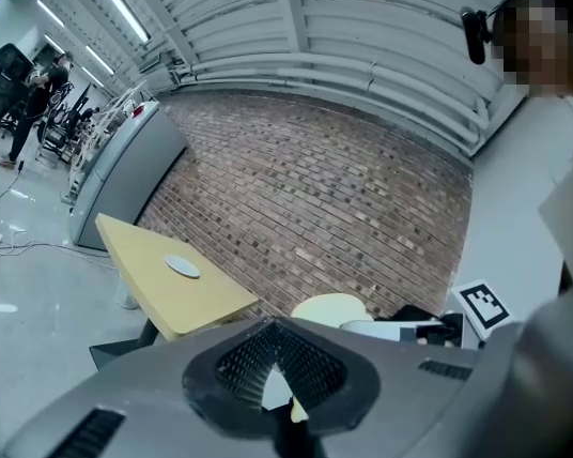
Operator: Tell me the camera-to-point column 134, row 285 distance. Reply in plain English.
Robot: 30 cm from the camera.
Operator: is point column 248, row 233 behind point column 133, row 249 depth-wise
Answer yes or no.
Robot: Yes
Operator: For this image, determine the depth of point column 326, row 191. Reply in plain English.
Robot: Point column 326, row 191 sits about 115 cm away.
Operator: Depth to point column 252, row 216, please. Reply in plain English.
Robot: Estimated at 119 cm.
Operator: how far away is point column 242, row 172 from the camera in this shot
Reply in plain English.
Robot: That's 133 cm.
